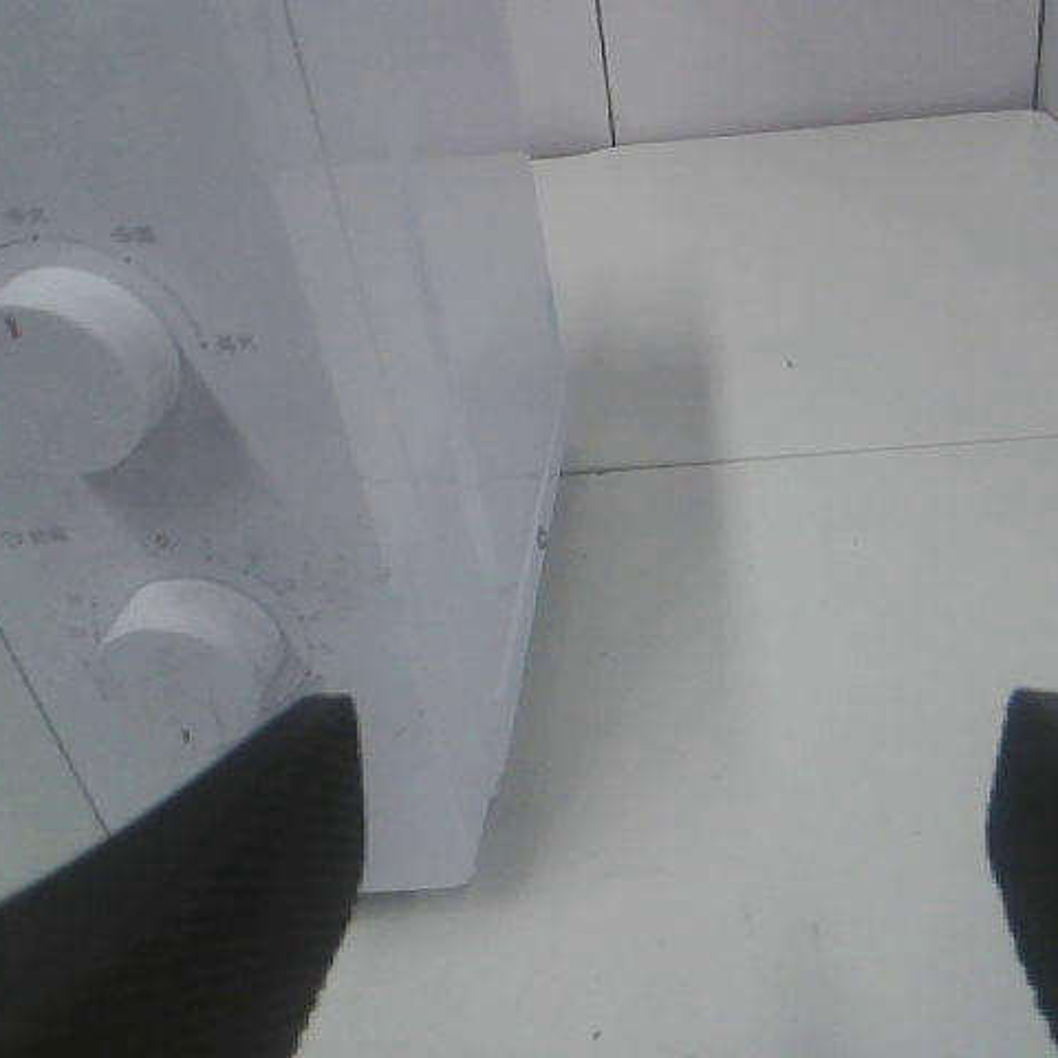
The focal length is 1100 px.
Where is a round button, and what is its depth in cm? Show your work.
Position in the image: (73, 362)
Edges: (74, 270), (74, 472)
Span in the image = 472 − 270 = 202 px
Actual span ≈ 3.8 cm
Distance = focal length × actual span / span in the image = 1100 × 3.8 / 202 = 20.7 cm
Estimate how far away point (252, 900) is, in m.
0.092
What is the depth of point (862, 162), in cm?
95.2
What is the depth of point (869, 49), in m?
0.990
